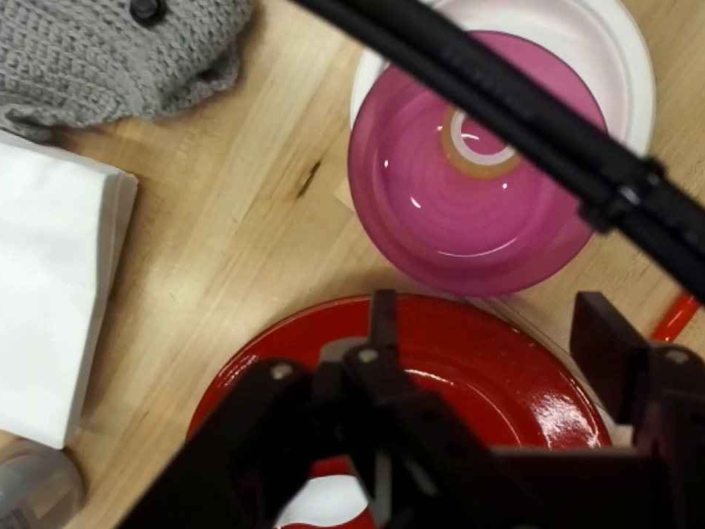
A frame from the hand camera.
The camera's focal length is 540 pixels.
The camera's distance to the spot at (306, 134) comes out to 31.9 centimetres.
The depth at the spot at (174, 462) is 9.1 centimetres.
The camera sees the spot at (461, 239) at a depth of 28.4 centimetres.
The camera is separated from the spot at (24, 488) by 32.9 centimetres.
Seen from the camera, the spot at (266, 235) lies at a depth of 33.2 centimetres.
